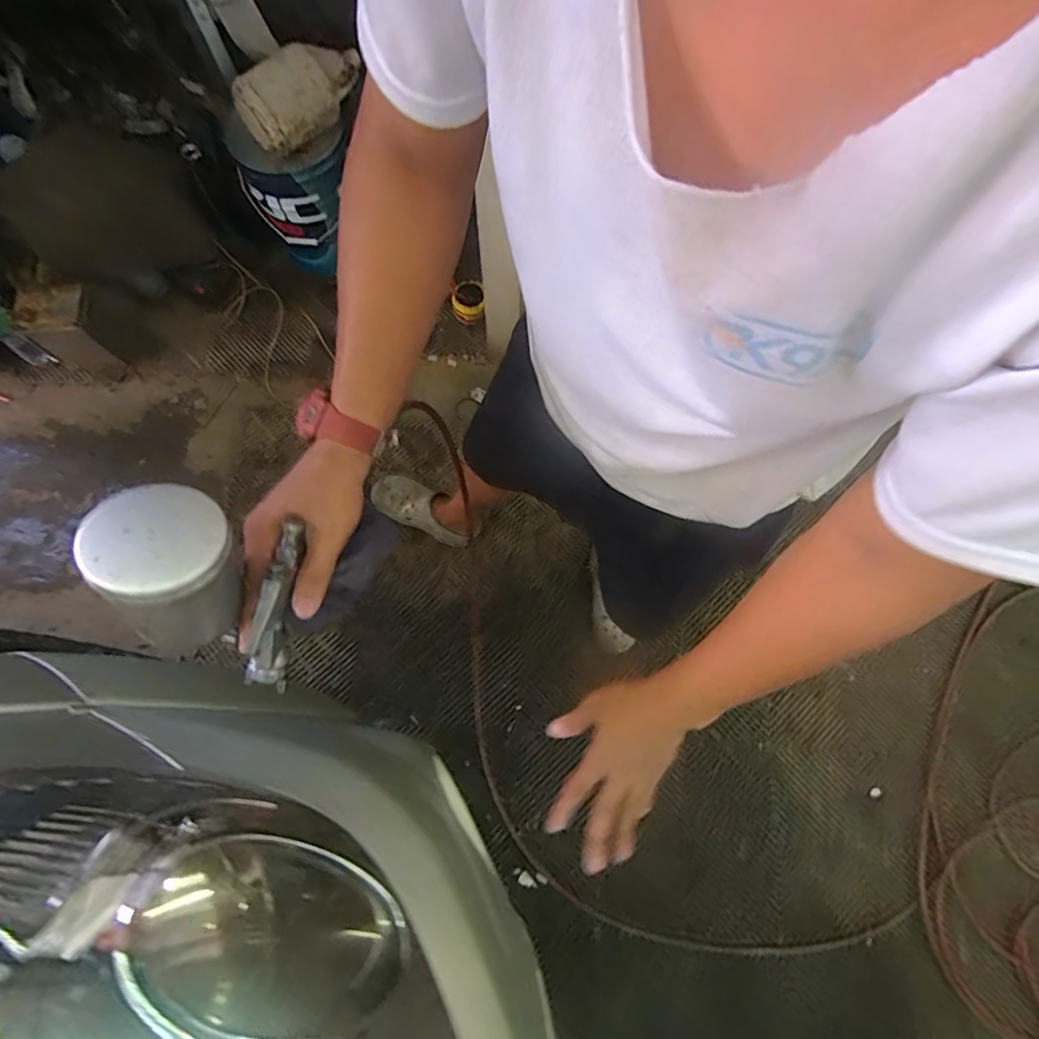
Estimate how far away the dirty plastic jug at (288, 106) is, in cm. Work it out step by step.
Endpoints: (246, 128), (356, 52)
Physical span ~ 30.9 cm
Span in pixels = sqrt((356 - 246)**2 + (128 - 52)**2) = 134 px
Focal length ~ 540 px
Distance = focal length * physical span / span in pixels = 540 * 30.9 / 134 = 124.5 cm
